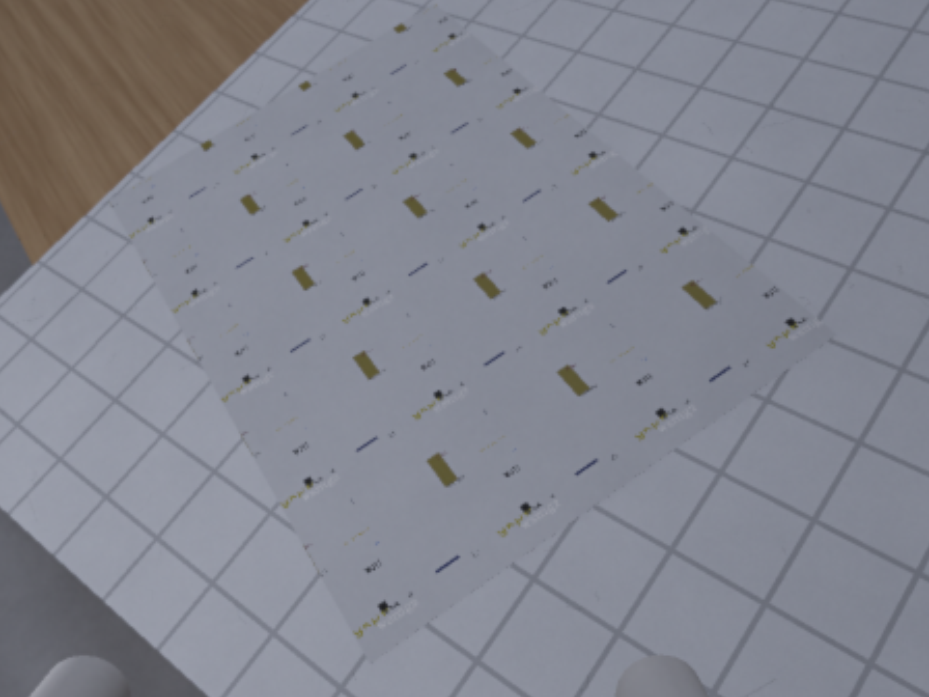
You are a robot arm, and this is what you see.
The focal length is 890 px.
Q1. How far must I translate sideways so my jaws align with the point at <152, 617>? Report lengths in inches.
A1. 4.0 left

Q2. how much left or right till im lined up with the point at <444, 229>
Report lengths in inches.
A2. 0.3 right

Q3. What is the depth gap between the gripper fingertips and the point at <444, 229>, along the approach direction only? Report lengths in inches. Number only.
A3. 12.0

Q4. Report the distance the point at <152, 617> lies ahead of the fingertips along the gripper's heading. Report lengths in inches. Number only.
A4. 8.0

